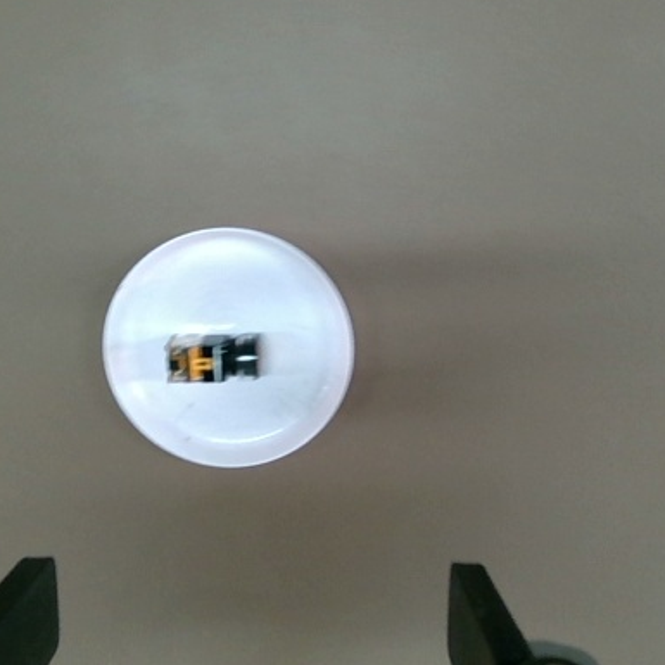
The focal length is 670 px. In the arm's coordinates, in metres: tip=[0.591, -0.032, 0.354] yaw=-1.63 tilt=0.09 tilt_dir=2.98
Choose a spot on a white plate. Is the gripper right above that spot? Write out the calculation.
White plate: pixel (223, 280)
Going straight down, the gripper lands at: (288, 319)
Offset right in the picture ≈ -0.047 m
Offset up in the picture ≈ 0.029 m
Picture right, in the arm's axes = (cos(yaw), sin(yaw)) = (cos(-1.63), sin(-1.63)) = (-0.059, -0.998)
Picture up, in the arm's axes = (-sin(yaw), cos(yaw)) = (0.998, -0.059)
Move = offset right * picture right + offset up * picture up = -0.047 * (-0.059, -0.998) + 0.029 * (0.998, -0.059) = (0.032, 0.045) m
Target = tip + move = (0.591, -0.032) + (0.032, 0.045) = (0.623, 0.013) m
Length of the move = sqrt(0.032^2 + 0.045^2) = 0.055 m
Lined up (within 0.02 m)? 0.055 >= 0.02, so no
